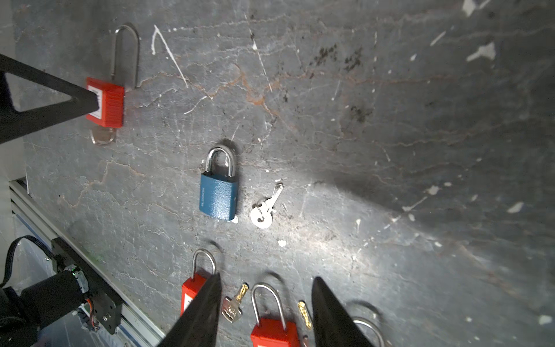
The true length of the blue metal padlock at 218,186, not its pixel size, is 62 mm.
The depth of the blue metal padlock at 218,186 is 174 mm.
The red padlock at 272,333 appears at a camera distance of 172 mm.
